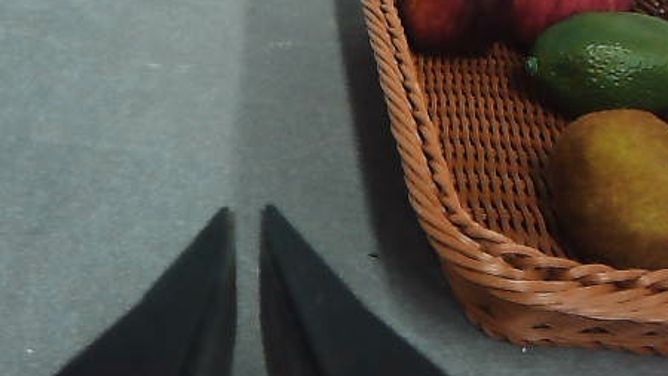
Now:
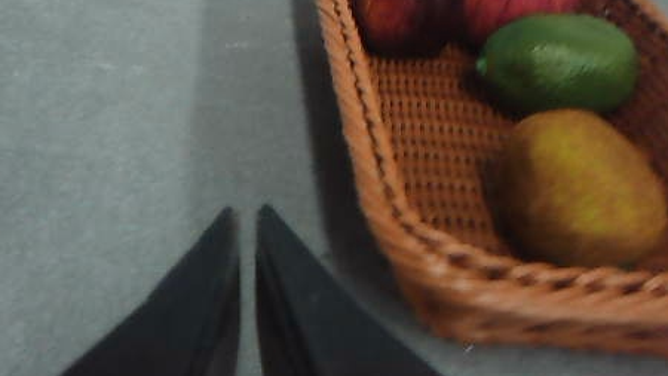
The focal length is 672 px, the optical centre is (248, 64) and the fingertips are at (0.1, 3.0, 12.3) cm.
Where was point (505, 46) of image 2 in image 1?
[557, 45]
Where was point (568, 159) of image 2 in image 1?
[626, 159]
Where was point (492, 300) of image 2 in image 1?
[549, 301]
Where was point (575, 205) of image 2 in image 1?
[634, 206]
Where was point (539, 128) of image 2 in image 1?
[594, 127]
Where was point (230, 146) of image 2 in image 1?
[276, 144]
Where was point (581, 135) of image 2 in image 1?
[639, 135]
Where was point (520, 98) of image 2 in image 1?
[573, 97]
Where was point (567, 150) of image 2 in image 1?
[625, 150]
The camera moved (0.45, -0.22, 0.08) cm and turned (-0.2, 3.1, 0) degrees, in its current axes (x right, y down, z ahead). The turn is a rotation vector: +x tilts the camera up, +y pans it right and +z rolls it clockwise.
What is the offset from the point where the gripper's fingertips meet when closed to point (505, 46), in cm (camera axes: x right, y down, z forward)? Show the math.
Same point in image 1: (557, 45)
Lens distortion: small
Without the rotation = (557, 45) rotated by (0.2, -3.1, 0) degrees = (514, 43)
Shift in x = 514 - 505 = 9 px, too small to triangulate
Estimated depth: about 35.4 cm
Right of the camera = (x - centre x) * depth / focal length = (505 - 248) * 35.4 / 672 = 13.5 cm
Down from the camera = (y - centre y) * depth / focal length = (46 - 64) * 35.4 / 672 = -0.9 cm
Offset = (right, down, depth) - fingertips = (13.5, -0.9, 35.4) - (0.1, 3.0, 12.3) = (13.4, -3.9, 23.1) cm
Between the fingers? no
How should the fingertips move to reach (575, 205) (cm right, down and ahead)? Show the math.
Same point in image 1: (634, 206)
Lens distortion: small, but there's too little parallax to triangulate reliably
Estimated depth: about 25.2 cm
Right of the camera: about 12.1 cm
Down from the camera: about 5.2 cm
Offset = (right, down, depth) - fingertips = (12.1, 5.2, 25.2) - (0.1, 3.0, 12.3) = (12.0, 2.2, 12.9) cm
Between the fingers? no
